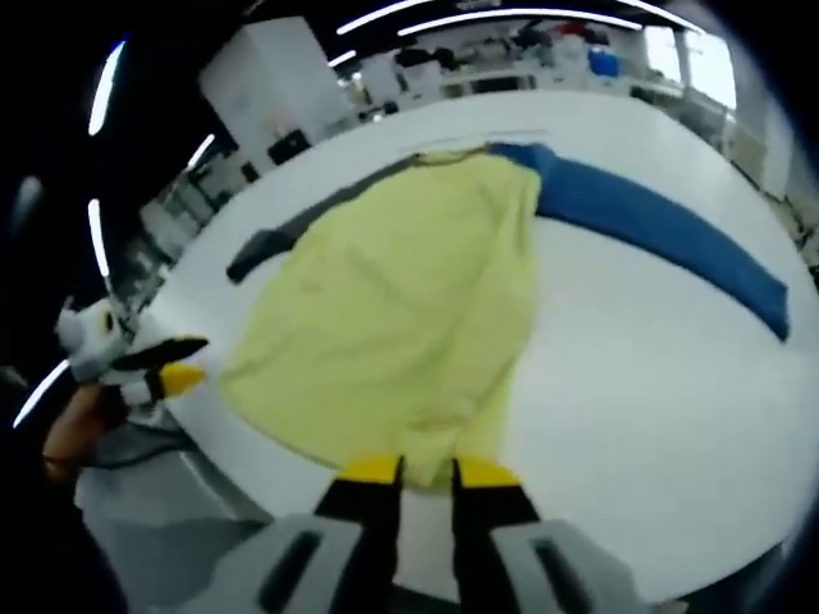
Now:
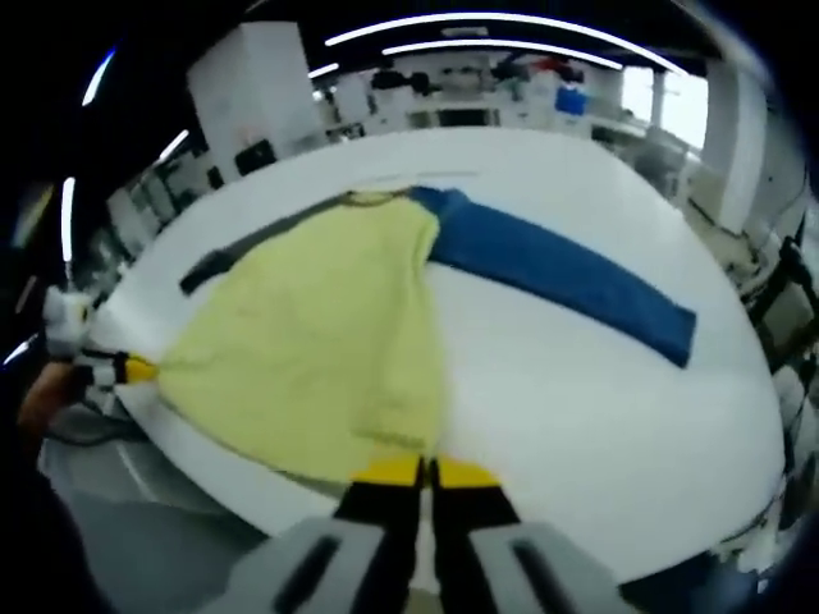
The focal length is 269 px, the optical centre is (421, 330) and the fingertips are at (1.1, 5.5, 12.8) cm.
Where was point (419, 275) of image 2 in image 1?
[523, 231]
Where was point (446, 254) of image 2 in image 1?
[551, 209]
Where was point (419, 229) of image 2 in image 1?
[516, 183]
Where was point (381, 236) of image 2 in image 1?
[471, 193]
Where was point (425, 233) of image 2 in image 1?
[527, 187]
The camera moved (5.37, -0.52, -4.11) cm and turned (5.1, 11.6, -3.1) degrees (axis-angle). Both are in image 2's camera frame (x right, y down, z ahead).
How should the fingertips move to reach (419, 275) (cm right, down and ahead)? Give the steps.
Same point in image 1: (523, 231)
Lens distortion: too large to triangulate
Depth by eye ≈ 25.3 cm
Right of the camera = (x - centre x) · depth / focal length = (419 - 421) · 25.3 / 269 = -0.2 cm
Down from the camera = (y - centre y) · depth / focal length = (275 - 330) · 25.3 / 269 = -5.2 cm
From the fingertips = (right, down, depth) - fingertips = (-0.2, -5.2, 25.3) - (1.1, 5.5, 12.8) = (-1.3, -10.7, 12.5) cm
Between the fingers? no
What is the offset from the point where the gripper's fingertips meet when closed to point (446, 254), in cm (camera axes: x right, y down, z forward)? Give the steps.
Same point in image 1: (551, 209)
Lens distortion: too large to triangulate
Depth by eye ≈ 27.6 cm
Right of the camera ≈ 2.6 cm
Down from the camera ≈ -8.1 cm
From the fingertips = (right, down, depth) - fingertips = (2.6, -8.1, 27.6) - (1.1, 5.5, 12.8) = (1.5, -13.6, 14.8) cm
Between the fingers? no
